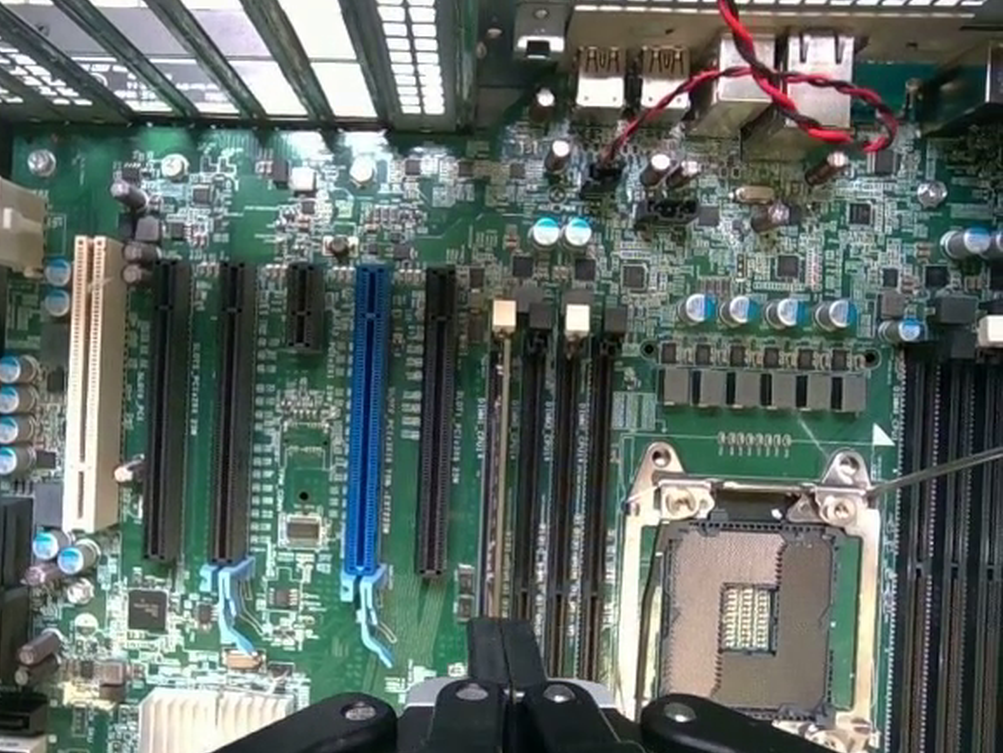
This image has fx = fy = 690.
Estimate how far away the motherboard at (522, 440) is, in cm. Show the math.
Real size ≈ 27.7 cm
Endpoints: (0, 457), (928, 428)
Size in pixels = √((928 - 0)² + (457 - 428)²) = 928 px
Depth = focal length · real size / size in pixels = 690 · 27.7 / 928 = 20.6 cm
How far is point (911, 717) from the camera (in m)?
0.203
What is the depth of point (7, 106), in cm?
20.1
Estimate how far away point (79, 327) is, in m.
0.197
